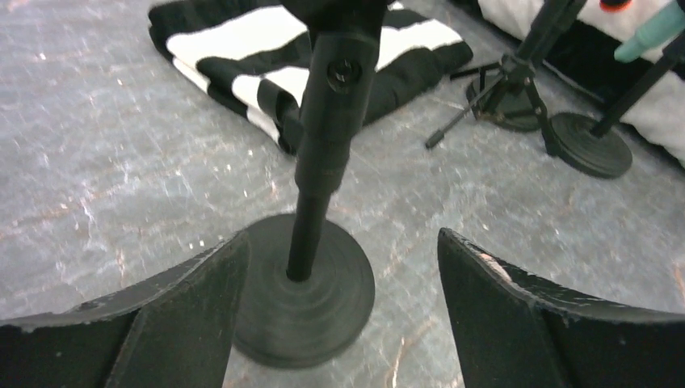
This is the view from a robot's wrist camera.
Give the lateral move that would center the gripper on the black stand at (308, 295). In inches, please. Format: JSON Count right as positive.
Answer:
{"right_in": -1.0}
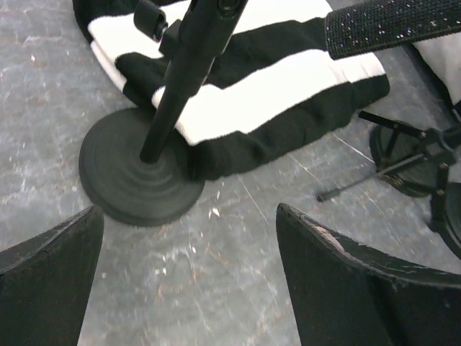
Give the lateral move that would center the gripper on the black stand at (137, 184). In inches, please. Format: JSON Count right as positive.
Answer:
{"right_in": -1.7}
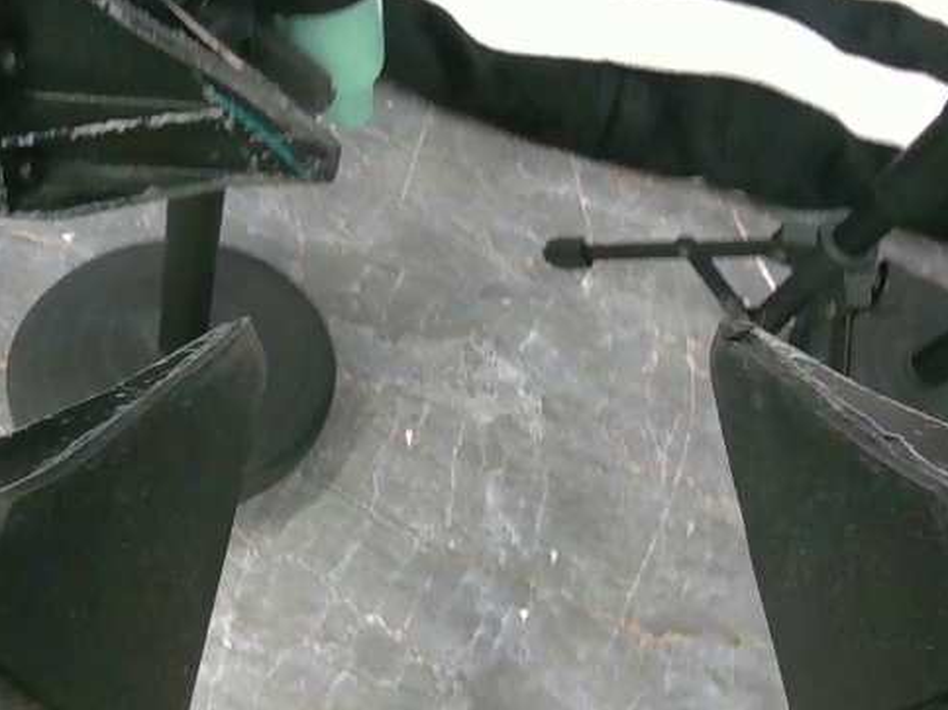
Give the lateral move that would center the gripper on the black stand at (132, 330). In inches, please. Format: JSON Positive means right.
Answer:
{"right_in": -5.4}
